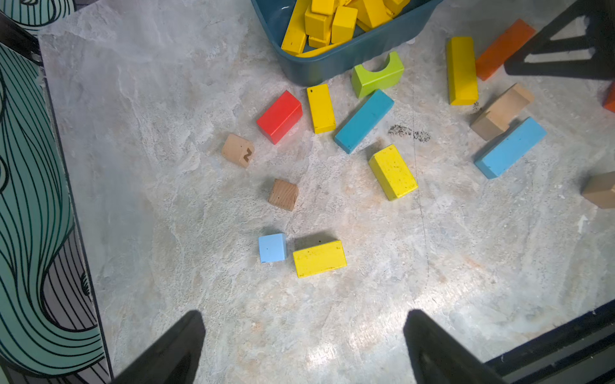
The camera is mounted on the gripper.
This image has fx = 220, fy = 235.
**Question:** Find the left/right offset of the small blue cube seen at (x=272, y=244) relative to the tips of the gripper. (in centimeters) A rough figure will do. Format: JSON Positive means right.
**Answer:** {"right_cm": -4}

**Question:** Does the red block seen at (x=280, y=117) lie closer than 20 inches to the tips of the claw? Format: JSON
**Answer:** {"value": true}

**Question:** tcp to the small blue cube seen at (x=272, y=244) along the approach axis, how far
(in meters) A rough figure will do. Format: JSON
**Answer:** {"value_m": 0.14}

